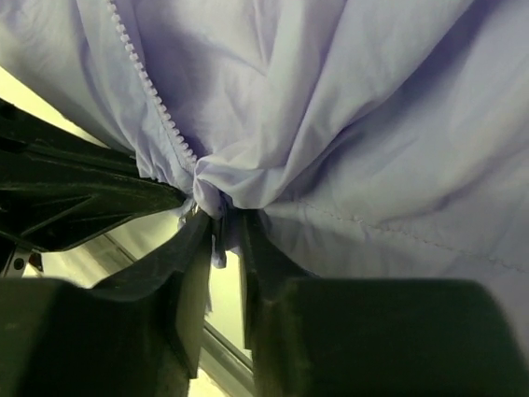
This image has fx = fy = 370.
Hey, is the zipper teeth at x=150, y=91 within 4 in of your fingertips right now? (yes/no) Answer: yes
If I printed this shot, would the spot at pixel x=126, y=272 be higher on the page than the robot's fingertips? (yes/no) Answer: no
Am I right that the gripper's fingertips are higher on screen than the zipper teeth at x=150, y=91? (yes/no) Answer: no
